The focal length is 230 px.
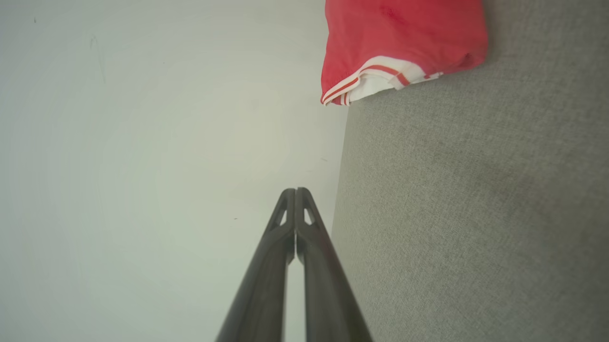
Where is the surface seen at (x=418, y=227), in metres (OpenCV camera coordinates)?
(0.098, 0.033, 0.200)

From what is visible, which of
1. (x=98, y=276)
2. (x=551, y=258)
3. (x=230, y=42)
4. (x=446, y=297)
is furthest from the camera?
(x=98, y=276)

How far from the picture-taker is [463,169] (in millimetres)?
156

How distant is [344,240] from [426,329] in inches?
8.43

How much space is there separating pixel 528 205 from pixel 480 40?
104 mm

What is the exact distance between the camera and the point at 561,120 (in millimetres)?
103

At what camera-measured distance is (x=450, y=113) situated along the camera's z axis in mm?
168

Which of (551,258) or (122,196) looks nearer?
(551,258)

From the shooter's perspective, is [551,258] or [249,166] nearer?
[551,258]

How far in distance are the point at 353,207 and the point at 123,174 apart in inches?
22.62

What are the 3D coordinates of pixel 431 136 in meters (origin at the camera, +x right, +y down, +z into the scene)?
(0.102, -0.042, 0.187)

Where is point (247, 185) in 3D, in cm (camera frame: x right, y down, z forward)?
(-14.9, -0.9, 61.6)

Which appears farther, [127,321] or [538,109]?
[127,321]

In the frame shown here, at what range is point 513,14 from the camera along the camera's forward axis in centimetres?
12.4

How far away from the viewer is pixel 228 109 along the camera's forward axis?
1.794 ft

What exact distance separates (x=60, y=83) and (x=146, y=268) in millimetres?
507

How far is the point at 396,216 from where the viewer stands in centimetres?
23.6

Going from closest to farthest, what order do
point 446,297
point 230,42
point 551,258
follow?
point 551,258
point 446,297
point 230,42

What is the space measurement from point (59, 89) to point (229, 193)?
41.8 centimetres

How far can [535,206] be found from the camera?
0.113 meters

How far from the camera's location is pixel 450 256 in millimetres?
165

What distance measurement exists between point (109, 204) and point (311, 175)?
0.538 meters

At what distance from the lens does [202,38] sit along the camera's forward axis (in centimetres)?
49.1
